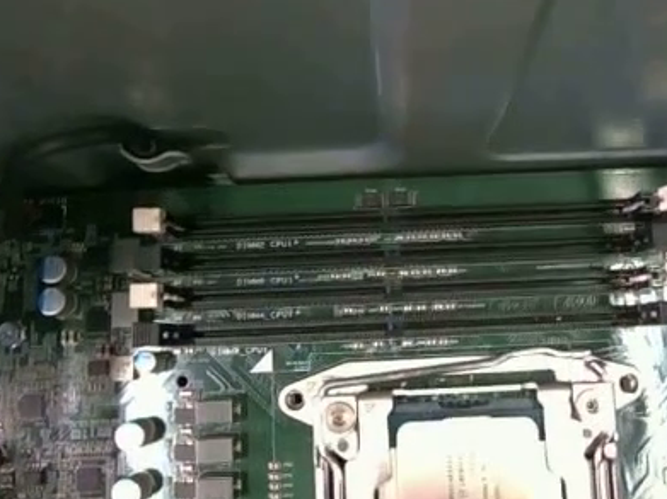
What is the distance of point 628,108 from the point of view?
0.152 meters

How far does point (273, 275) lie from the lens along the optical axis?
198 mm

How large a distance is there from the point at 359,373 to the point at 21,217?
103mm

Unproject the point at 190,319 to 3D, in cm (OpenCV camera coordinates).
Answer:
(-4.0, 2.0, 19.6)

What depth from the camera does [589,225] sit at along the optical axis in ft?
0.623

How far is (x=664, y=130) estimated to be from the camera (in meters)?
0.167

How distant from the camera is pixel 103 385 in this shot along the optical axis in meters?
0.199

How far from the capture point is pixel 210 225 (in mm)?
200

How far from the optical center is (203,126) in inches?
6.60

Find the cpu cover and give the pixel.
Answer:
[452, 378]

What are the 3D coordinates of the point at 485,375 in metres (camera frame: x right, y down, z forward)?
(0.043, 0.035, 0.186)

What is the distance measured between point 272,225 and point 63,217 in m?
0.062

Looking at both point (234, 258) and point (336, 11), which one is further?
point (234, 258)

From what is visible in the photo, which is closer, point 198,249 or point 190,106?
point 190,106

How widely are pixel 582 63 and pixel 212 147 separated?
0.100 m

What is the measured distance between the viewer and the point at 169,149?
0.596 feet

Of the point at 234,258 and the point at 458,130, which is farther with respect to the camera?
the point at 234,258
